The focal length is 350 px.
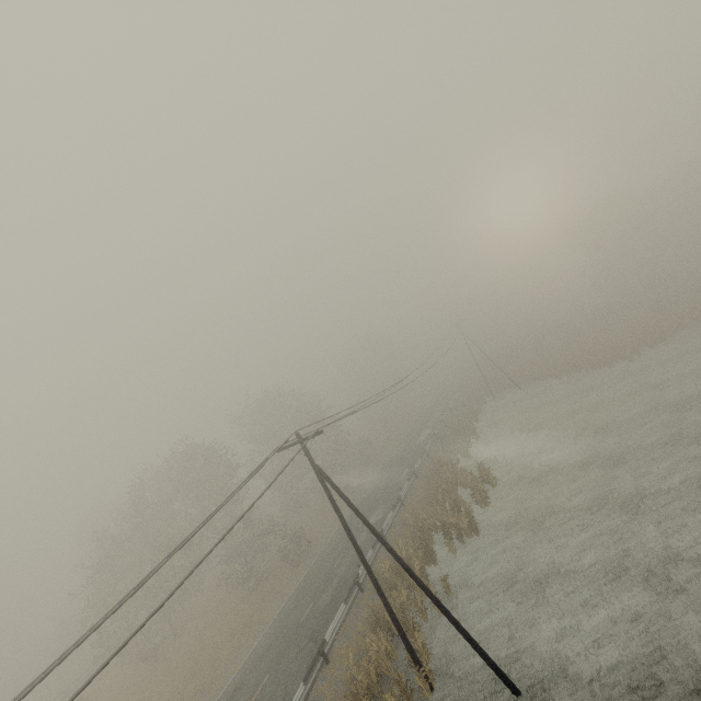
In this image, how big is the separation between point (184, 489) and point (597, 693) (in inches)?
1196

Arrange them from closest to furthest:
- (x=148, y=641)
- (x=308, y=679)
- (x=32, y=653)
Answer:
(x=308, y=679) → (x=148, y=641) → (x=32, y=653)

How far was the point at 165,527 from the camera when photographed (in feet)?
106

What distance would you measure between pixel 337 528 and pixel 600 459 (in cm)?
2412

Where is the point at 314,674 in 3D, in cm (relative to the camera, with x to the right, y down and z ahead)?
(-192, 1749, 1894)

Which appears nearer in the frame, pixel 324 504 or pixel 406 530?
pixel 406 530

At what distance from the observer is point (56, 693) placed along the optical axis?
33.7m

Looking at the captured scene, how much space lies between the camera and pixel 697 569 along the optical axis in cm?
1429

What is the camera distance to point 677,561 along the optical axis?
1501 cm

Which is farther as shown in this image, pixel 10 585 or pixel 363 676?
pixel 10 585

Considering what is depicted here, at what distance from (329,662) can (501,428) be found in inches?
1128

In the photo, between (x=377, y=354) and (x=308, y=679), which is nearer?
(x=308, y=679)

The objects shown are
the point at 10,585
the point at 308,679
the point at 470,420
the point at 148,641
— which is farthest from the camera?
the point at 10,585

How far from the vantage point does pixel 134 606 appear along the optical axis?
2895cm

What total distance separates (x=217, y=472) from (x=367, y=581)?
16481 mm
